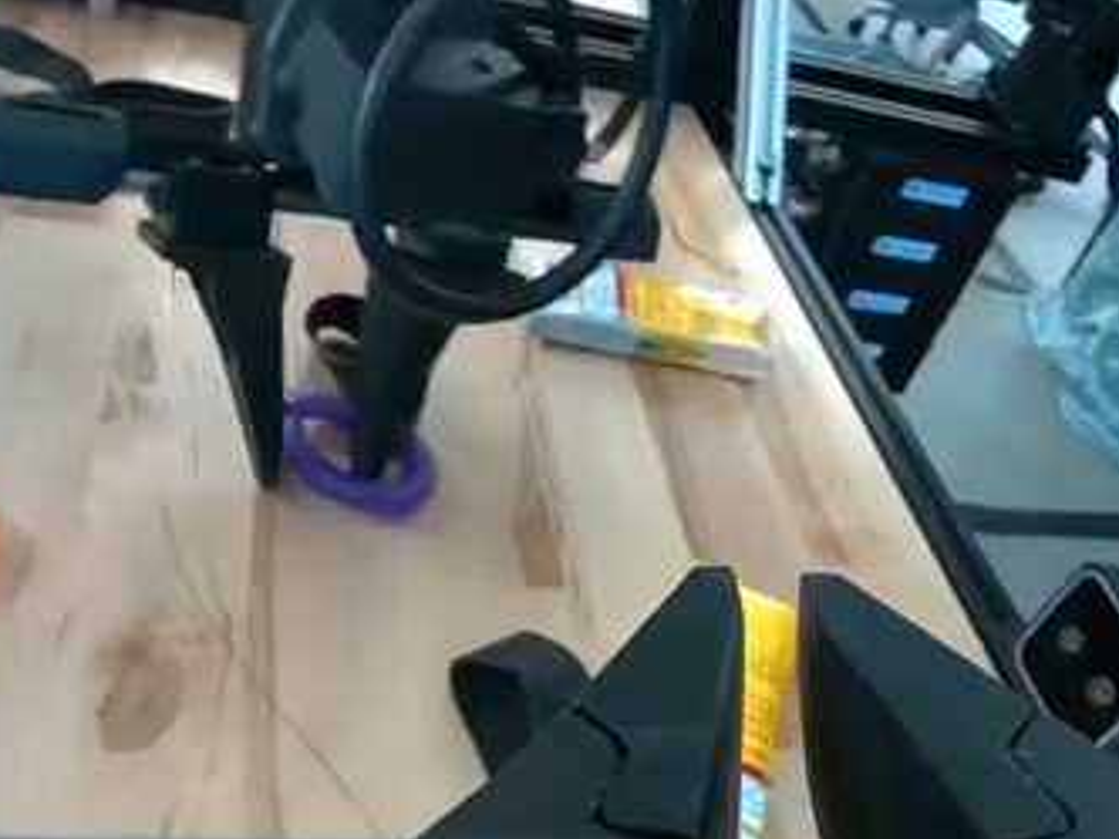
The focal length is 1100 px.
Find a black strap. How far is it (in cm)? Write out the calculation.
Position in the image: (520, 678)
Edges: (465, 728), (553, 644)
Size in pixels = √((553 − 465)² + (728 − 644)²) = 122 px
Real size ≈ 3.2 cm
Distance = focal length × real size ÷ size in pixels = 1100 × 3.2 ÷ 122 = 28.9 cm
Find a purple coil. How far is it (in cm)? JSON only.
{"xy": [396, 493], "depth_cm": 32.6}
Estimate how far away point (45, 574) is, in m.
0.275
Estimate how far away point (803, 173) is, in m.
0.681
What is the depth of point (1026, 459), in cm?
206.0
